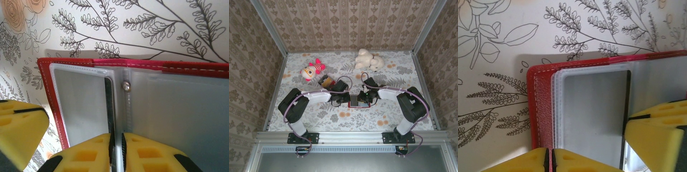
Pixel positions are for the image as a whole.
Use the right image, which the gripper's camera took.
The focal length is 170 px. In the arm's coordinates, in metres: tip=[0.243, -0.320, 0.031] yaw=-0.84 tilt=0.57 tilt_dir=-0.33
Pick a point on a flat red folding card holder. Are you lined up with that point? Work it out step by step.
Flat red folding card holder: pixel (540, 105)
Where the gripper would land: (542, 148)
Gap right in the image ≈ -0.001 m
Gap up in the image ≈ 0.026 m
Image right, in the arm's axes = (cos(yaw), sin(yaw)) = (cos(-0.84), sin(-0.84)) = (0.667, -0.745)
Image up, in the arm's axes = (-sin(yaw), cos(yaw)) = (0.745, 0.667)
Move = gap right × image right + gap up × image up = -0.001 × (0.667, -0.745) + 0.026 × (0.745, 0.667) = (0.019, 0.018) m
Target = tip + move = (0.243, -0.320) + (0.019, 0.018) = (0.262, -0.302) m
Length of the move = √(0.019² + 0.018²) = 0.026 m
Lined up (within 0.02 m)? 0.026 ≥ 0.02, so no
